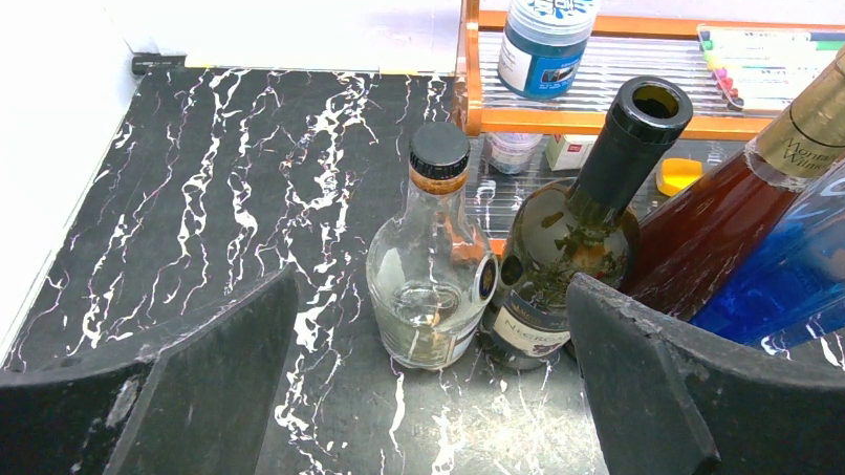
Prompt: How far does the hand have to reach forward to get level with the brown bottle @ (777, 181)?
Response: ~6.6 centimeters

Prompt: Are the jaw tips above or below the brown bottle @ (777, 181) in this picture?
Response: Below

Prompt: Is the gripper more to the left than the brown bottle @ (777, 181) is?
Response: Yes

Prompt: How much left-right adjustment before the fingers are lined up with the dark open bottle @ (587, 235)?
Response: 8.2 centimeters right

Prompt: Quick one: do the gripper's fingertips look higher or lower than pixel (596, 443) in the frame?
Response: Higher

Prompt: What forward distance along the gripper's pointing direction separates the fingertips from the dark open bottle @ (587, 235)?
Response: ~6.8 centimeters

